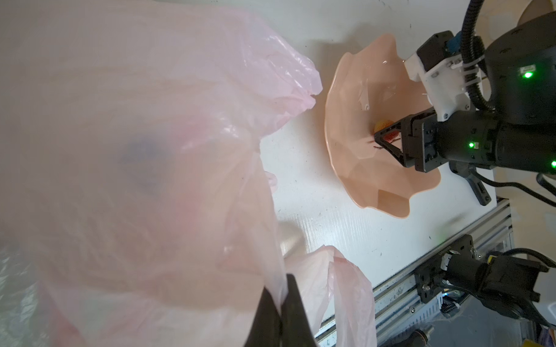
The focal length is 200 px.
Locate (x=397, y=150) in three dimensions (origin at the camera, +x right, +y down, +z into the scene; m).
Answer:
(0.186, -0.034, 0.313)

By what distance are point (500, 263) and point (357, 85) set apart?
1.272ft

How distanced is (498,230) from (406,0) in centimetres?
58.1

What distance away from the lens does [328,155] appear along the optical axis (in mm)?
326

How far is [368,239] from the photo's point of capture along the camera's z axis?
0.363 metres

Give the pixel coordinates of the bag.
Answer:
(149, 146)

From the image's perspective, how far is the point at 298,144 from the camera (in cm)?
30.7

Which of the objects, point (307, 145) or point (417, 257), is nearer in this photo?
point (307, 145)

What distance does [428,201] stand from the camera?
42.1cm

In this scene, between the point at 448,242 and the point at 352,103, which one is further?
the point at 448,242

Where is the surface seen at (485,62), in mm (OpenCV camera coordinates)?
(197, -99, 187)

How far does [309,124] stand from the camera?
31.3cm

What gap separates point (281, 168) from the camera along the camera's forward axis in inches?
11.73

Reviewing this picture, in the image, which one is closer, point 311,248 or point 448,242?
point 311,248

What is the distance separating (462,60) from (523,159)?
115mm

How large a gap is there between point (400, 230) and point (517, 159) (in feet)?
0.744

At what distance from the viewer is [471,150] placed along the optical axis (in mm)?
230

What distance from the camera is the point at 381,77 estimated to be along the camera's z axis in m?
0.342
